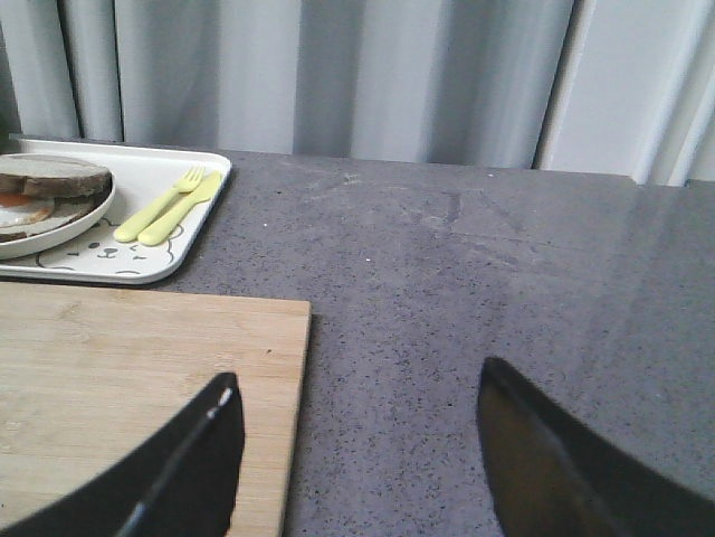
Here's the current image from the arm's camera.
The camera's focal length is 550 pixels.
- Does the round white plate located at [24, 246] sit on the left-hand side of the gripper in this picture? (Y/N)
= Y.
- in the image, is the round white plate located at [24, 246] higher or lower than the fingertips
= Higher.
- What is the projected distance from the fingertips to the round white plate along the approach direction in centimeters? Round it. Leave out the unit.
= 34
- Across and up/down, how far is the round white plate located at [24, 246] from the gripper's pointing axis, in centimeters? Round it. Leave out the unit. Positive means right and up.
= -28, -9
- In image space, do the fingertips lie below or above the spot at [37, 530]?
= Above.
